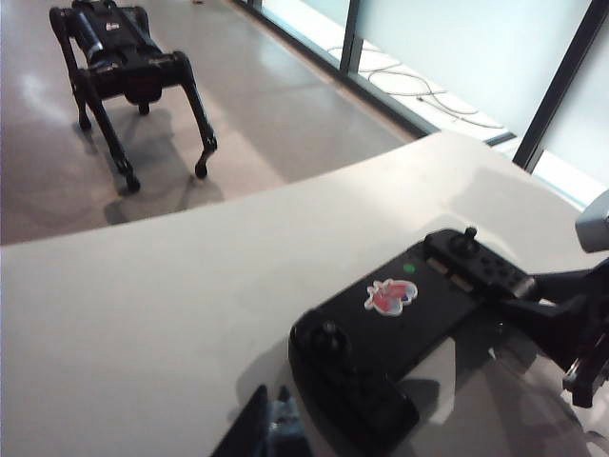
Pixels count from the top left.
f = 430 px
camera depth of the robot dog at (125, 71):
122.8 cm
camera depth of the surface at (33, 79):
203.1 cm
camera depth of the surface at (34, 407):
29.4 cm
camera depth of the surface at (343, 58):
234.8 cm
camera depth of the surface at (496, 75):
161.6 cm
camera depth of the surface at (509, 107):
160.9 cm
